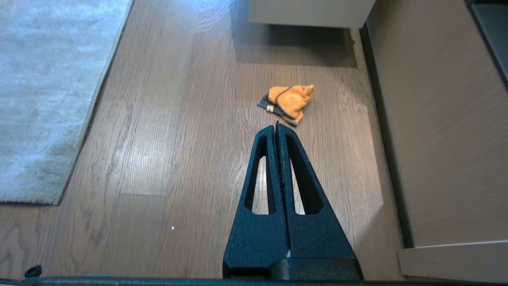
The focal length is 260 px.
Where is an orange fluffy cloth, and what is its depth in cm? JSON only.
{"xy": [290, 98], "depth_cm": 80.0}
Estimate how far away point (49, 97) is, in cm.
80.8
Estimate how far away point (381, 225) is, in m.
0.680
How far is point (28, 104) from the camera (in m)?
0.796
